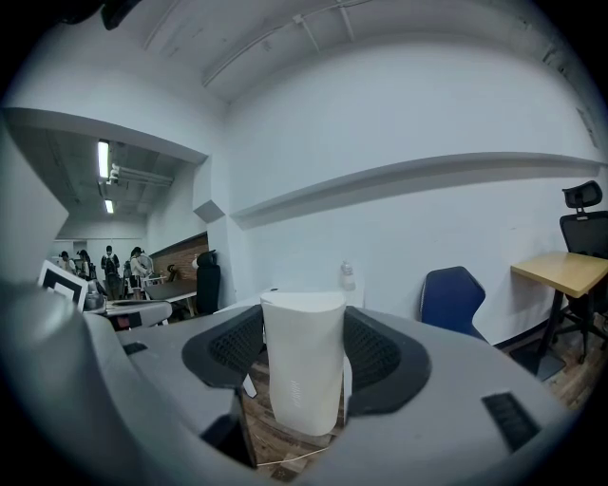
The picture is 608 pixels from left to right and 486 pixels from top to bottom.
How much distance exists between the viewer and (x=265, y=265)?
4.089ft

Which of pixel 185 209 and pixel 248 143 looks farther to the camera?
pixel 185 209

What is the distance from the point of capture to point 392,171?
0.744m

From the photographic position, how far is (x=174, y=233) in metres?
2.067

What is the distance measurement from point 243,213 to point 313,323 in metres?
1.316

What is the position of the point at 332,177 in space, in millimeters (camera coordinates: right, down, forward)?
(166, -371, 815)

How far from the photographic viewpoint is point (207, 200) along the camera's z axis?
1124 mm

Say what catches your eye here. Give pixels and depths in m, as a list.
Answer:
- white rounded container (304,370): 0.078 m

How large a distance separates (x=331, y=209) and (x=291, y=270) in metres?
0.564

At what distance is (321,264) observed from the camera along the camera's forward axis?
102.0 cm

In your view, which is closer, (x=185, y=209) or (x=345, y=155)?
(x=345, y=155)

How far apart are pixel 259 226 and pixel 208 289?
0.755 meters

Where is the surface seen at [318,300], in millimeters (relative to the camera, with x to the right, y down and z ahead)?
(10, 43, 95)

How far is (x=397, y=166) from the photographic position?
68.4 cm

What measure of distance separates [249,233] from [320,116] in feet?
3.775

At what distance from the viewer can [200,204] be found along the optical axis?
1180 mm

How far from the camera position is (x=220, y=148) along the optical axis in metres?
1.197

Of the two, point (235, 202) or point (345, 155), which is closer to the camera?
point (345, 155)
